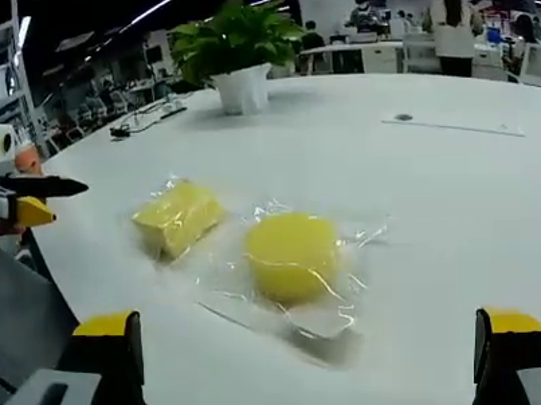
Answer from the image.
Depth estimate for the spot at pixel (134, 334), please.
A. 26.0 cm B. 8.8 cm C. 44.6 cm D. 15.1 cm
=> B.
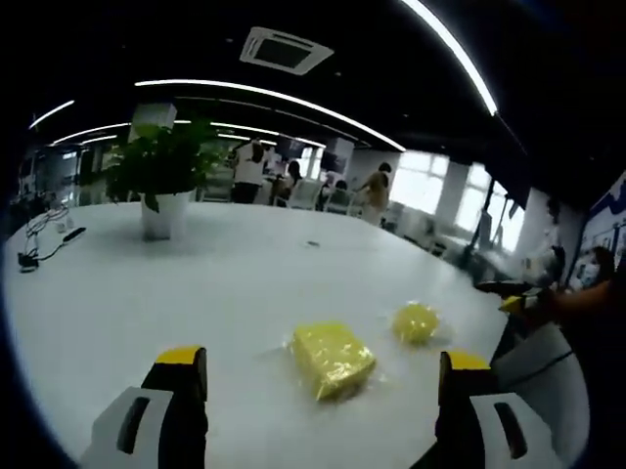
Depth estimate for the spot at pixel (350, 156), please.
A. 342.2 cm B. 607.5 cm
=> B.
